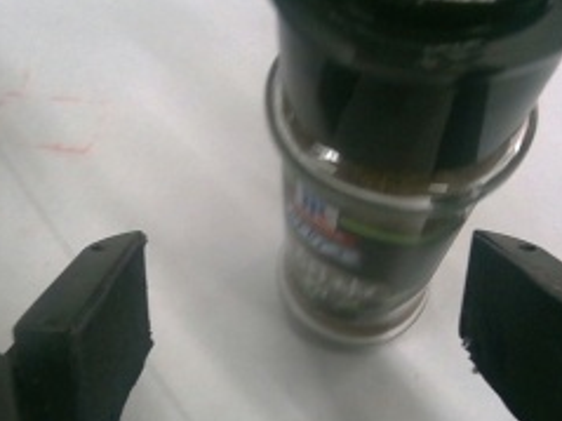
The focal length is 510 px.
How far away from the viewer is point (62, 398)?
64 mm

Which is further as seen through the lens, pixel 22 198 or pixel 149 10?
pixel 149 10

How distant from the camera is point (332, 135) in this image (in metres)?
0.071

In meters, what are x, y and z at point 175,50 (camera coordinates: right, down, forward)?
(-0.041, -0.062, 0.200)

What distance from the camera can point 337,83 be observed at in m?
0.062

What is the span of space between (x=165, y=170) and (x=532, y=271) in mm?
121

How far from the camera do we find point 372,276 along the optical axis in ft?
0.326

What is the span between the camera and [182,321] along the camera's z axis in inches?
5.67

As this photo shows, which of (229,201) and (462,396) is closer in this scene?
(462,396)

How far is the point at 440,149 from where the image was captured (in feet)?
0.220

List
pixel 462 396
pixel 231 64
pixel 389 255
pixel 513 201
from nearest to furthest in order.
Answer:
pixel 389 255 → pixel 462 396 → pixel 513 201 → pixel 231 64

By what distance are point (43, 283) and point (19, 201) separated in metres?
0.033

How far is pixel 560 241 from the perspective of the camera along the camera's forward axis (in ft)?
0.507

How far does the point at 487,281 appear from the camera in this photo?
0.303 ft

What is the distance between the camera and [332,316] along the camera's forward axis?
124 mm

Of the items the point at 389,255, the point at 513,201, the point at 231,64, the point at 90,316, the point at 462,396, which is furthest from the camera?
the point at 231,64

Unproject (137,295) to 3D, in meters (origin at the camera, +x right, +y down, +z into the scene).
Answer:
(-0.026, 0.015, 0.091)

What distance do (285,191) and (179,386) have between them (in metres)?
0.069

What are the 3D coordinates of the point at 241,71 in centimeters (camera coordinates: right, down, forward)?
(-1.5, -5.2, 19.3)

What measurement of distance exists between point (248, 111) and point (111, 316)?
0.119 metres

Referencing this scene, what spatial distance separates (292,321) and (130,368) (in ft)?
0.213

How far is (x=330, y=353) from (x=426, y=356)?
0.026 metres

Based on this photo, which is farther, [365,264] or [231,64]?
[231,64]
